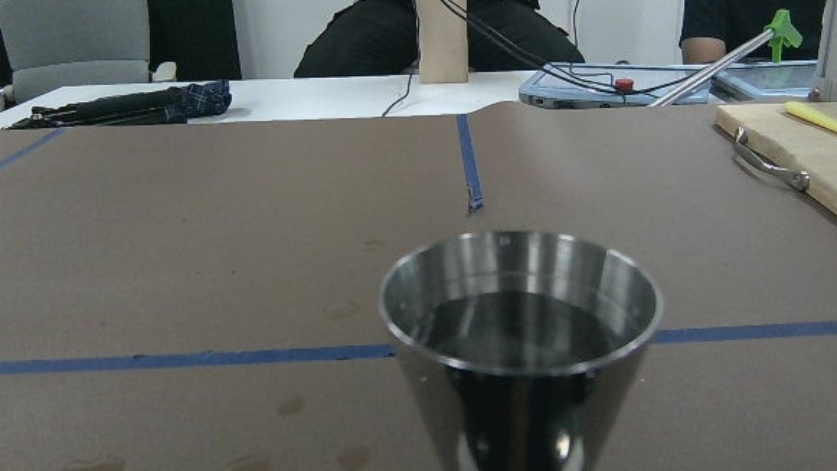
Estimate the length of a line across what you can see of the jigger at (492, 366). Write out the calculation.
Real span ≈ 5.6 cm
Edges: (402, 366), (637, 366)
Span in the image = 637 - 402 = 235 px
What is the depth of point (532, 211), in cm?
45.5
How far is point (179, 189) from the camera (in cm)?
51.2
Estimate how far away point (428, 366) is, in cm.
15.2
